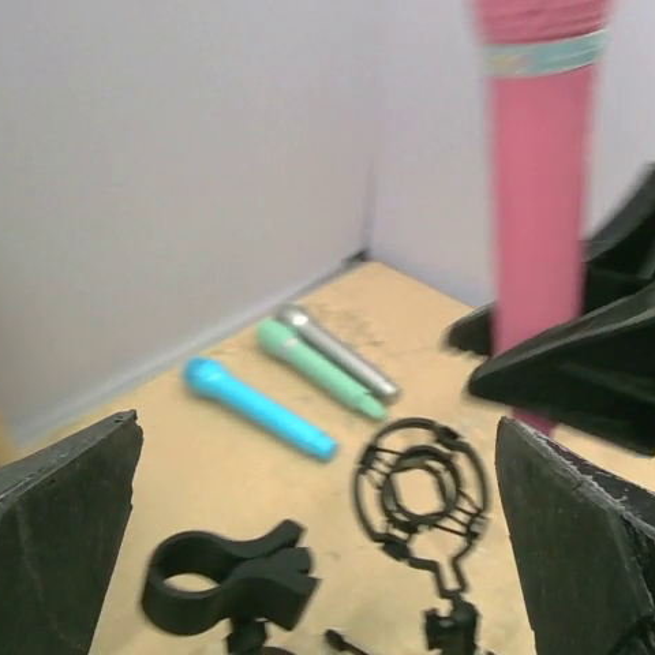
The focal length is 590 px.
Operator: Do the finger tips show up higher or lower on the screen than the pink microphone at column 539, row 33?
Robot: Lower.
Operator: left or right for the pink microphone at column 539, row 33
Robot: Right.
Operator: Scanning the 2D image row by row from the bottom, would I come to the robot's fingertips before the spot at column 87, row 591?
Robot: No.
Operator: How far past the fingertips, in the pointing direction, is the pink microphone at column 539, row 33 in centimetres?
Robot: Approximately 9.7 centimeters.
